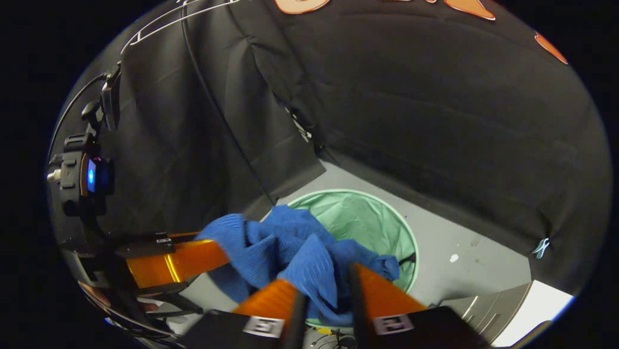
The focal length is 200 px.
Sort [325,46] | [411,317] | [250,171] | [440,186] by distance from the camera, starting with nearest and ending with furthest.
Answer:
[411,317]
[325,46]
[440,186]
[250,171]

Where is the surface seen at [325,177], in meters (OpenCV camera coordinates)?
(0.087, 0.018, 1.043)

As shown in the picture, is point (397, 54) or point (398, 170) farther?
point (398, 170)

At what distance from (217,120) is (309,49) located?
536mm

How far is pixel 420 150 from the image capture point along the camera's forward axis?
608 mm

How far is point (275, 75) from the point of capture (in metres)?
0.713

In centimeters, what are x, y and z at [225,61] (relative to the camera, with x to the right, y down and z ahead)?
(-37.9, -56.5, 63.9)

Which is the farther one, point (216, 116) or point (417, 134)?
point (216, 116)

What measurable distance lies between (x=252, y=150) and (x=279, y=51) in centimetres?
54.1

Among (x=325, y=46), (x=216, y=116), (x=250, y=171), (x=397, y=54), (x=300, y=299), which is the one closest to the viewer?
(x=300, y=299)

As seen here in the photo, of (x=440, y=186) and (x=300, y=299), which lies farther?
(x=440, y=186)

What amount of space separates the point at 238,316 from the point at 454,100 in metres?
0.649

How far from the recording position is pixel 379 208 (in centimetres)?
45.0

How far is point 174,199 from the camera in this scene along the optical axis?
81.5 centimetres

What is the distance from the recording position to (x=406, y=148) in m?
0.646

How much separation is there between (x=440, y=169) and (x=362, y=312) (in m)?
0.701

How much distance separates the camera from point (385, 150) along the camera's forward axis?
729 millimetres

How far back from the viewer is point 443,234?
26.06 inches

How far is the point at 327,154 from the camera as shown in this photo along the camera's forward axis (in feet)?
3.362

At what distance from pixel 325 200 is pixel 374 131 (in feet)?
1.298

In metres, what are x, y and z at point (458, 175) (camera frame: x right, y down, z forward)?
(0.540, -0.008, 0.543)

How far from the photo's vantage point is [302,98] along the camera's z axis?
78.6 cm

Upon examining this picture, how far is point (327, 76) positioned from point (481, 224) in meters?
0.957
